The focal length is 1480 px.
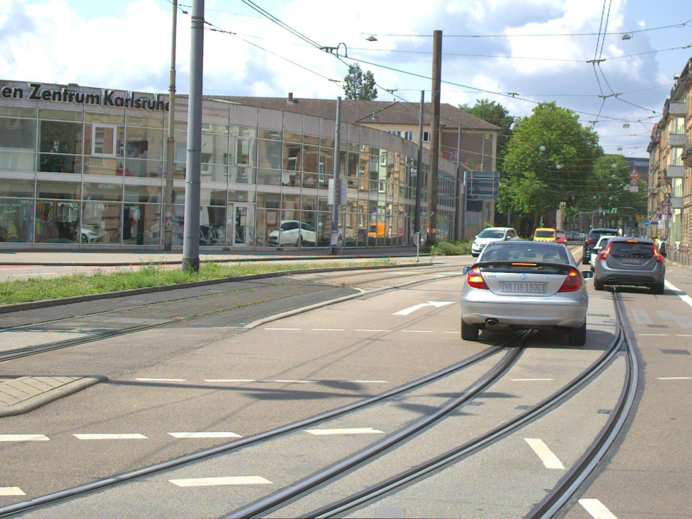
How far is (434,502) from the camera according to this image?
813cm

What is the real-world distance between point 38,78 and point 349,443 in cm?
5624

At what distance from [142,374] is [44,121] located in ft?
178

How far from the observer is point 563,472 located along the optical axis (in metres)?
9.37

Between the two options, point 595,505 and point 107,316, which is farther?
point 107,316

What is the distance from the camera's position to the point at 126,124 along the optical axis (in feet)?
233

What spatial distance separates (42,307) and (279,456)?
43.5 ft

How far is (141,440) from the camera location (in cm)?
999

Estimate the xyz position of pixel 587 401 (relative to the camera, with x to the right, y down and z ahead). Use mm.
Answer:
(2134, 1246, 13127)

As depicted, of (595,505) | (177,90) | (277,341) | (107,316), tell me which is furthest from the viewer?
(177,90)

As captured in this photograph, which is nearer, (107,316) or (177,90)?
(107,316)

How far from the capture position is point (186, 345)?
55.1ft

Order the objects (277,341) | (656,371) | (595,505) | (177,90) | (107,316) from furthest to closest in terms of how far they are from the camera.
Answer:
(177,90), (107,316), (277,341), (656,371), (595,505)

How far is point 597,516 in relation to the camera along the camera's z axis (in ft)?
26.0

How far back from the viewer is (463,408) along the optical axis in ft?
41.7

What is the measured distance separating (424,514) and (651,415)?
4.87 metres

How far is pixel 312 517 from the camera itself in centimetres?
764

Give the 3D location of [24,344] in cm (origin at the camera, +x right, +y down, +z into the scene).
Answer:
(-357, 94, 1645)

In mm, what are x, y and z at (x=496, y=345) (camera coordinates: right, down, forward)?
(1917, 1085, 18897)

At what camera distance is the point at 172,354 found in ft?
52.0

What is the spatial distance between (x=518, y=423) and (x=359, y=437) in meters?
1.80

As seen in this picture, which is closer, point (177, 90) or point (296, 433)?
point (296, 433)

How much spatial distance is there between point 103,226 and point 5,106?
7146mm
